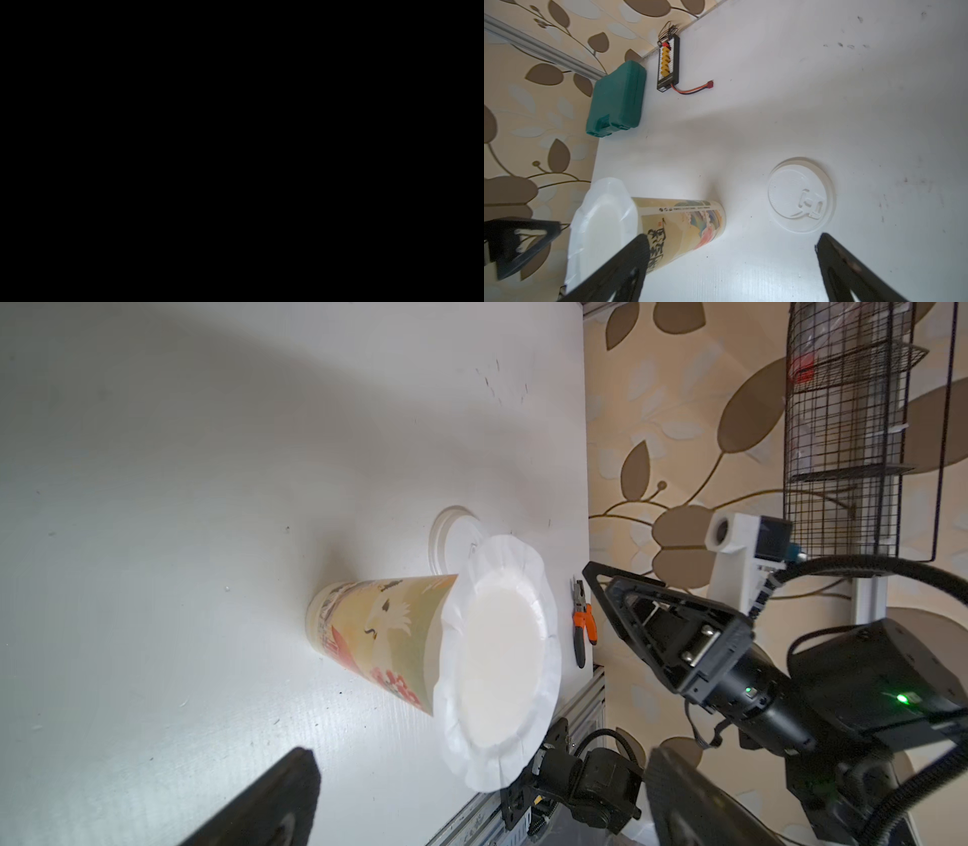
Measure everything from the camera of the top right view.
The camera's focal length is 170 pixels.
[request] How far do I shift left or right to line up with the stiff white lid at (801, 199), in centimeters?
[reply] 9.8 right
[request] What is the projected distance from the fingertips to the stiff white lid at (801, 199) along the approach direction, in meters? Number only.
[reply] 0.116
